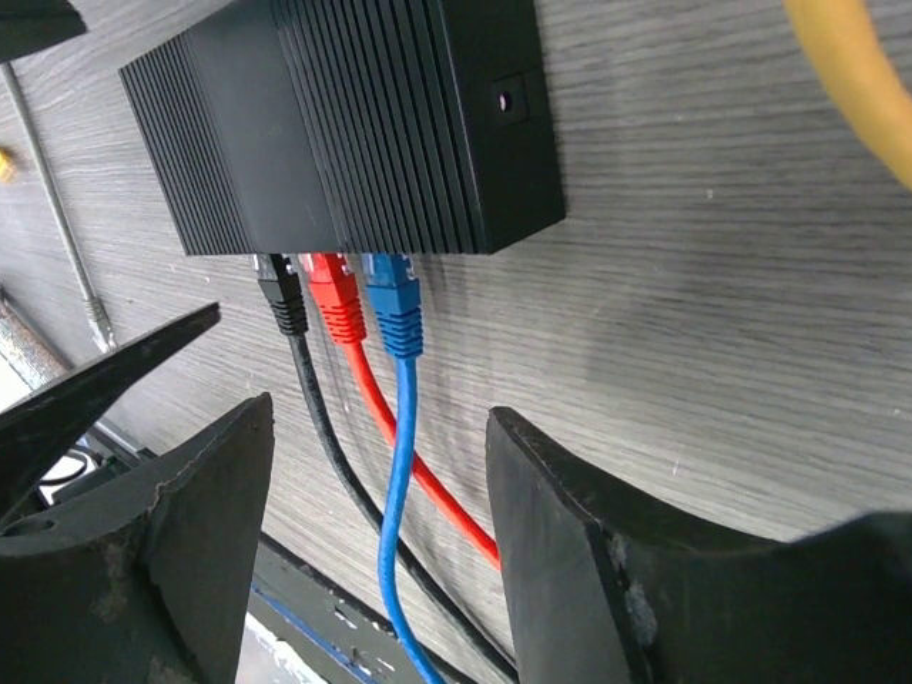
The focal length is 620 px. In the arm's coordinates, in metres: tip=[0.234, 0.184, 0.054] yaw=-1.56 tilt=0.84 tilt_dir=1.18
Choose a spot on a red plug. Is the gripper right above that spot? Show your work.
Red plug: at (334, 284)
Spot straight below the gripper: (484, 345)
Offset right in the picture ≈ -0.043 m
Offset up in the picture ≈ 0.009 m
Picture right, in the arm's axes = (cos(yaw), sin(yaw)) = (cos(-1.56), sin(-1.56)) = (0.011, -1.000)
Picture up, in the arm's axes = (-sin(yaw), cos(yaw)) = (1.000, 0.011)
Move = offset right · picture right + offset up · picture up = -0.043 · (0.011, -1.000) + 0.009 · (1.000, 0.011) = (0.009, 0.043) m
Goal = tip + move = (0.234, 0.184) + (0.009, 0.043) = (0.243, 0.227) m
Distance to move = √(0.009² + 0.043²) = 0.044 m
Lined up (within 0.02 m)? 0.044 ≥ 0.02, so no
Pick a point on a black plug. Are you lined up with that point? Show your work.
Black plug: at (278, 281)
Spot straight below the gripper: (484, 345)
Offset right in the picture ≈ -0.072 m
Offset up in the picture ≈ 0.000 m
Picture right, in the arm's axes = (cos(yaw), sin(yaw)) = (cos(-1.56), sin(-1.56)) = (0.011, -1.000)
Picture up, in the arm's axes = (-sin(yaw), cos(yaw)) = (1.000, 0.011)
Move = offset right · picture right + offset up · picture up = -0.072 · (0.011, -1.000) + 0.000 · (1.000, 0.011) = (-0.001, 0.072) m
Goal = tip + move = (0.234, 0.184) + (-0.001, 0.072) = (0.233, 0.256) m
Distance to move = √((-0.001)² + 0.072²) = 0.072 m
Lined up (within 0.02 m)? 0.072 ≥ 0.02, so no
